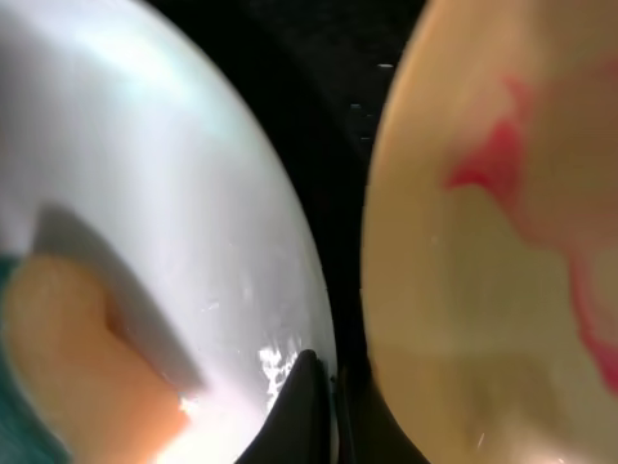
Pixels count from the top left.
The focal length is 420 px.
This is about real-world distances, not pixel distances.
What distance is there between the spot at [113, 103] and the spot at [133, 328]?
61 millimetres or so.
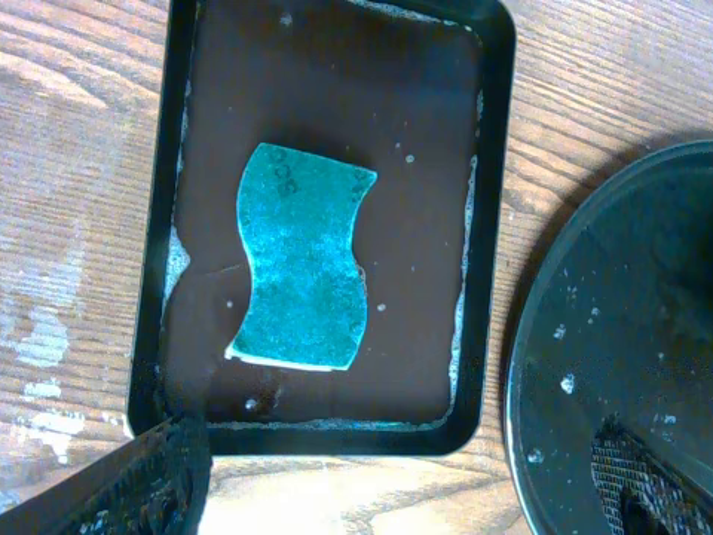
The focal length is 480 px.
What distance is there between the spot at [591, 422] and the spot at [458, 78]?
252 millimetres or so.
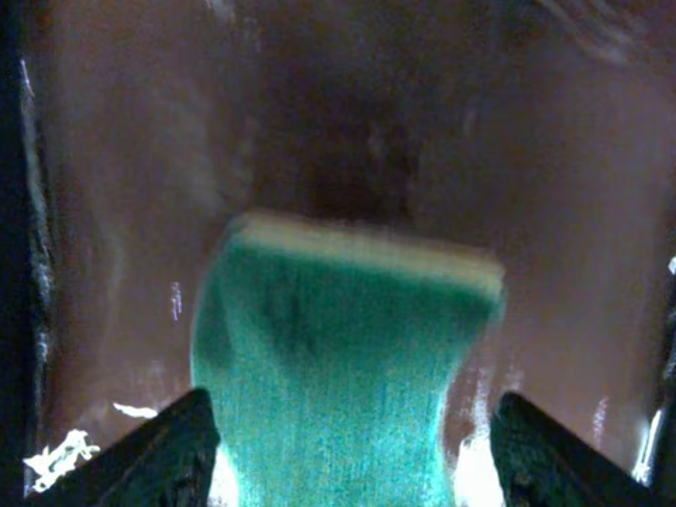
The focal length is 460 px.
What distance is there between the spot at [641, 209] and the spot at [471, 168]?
50 millimetres or so.
